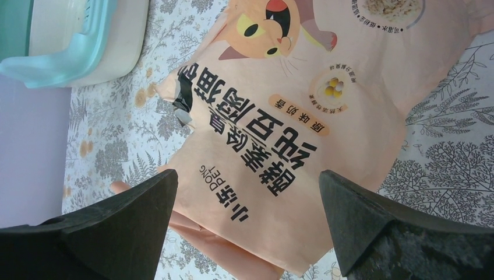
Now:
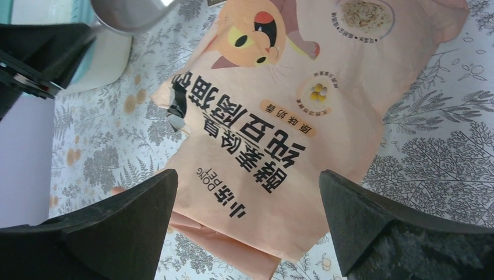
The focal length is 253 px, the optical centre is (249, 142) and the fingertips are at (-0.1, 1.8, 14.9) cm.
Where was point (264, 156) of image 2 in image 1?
[271, 155]
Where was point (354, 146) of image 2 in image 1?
[372, 148]
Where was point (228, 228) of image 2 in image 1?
[228, 232]
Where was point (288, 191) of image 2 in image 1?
[295, 194]
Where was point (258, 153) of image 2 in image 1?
[265, 152]
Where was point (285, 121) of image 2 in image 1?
[296, 118]
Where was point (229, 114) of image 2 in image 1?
[236, 108]
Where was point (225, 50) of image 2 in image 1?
[233, 40]
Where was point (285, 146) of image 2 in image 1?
[294, 146]
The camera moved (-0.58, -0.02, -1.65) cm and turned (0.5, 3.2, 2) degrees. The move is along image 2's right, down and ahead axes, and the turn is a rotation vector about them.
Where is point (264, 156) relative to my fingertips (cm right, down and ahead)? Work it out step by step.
Same point in image 1: (271, 155)
Lens distortion: small
With the camera's turn undone = (271, 155) rotated by (-0.5, -3.2, -2) degrees = (257, 157)
Parallax in x = 257 − 264 = -7 px, too small to triangulate
Depth by eye ≈ 21.3 cm
Right of the camera = (x − centre x) × depth / focal length = (264 − 249) × 21.3 / 253 = 1.3 cm
Down from the camera = (y − centre y) × depth / focal length = (156 − 142) × 21.3 / 253 = 1.2 cm
From the fingertips = (right, down, depth) − fingertips = (1.3, 1.2, 21.3) − (-0.1, 1.8, 14.9) = (1.4, -0.6, 6.4) cm
Between the fingers? no
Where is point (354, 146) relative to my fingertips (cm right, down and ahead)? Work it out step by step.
Same point in image 1: (372, 148)
Lens distortion: small
With the camera's turn undone = (372, 148) rotated by (-0.5, -3.2, -2) degrees = (355, 146)
Parallax in x = 355 − 354 = 1 px, too small to triangulate
Depth by eye ≈ 18.6 cm
Right of the camera = (x − centre x) × depth / focal length = (354 − 249) × 18.6 / 253 = 7.7 cm
Down from the camera = (y − centre y) × depth / focal length = (146 − 142) × 18.6 / 253 = 0.3 cm
From the fingertips = (right, down, depth) − fingertips = (7.7, 0.3, 18.6) − (-0.1, 1.8, 14.9) = (7.8, -1.5, 3.7) cm
Between the fingers? no
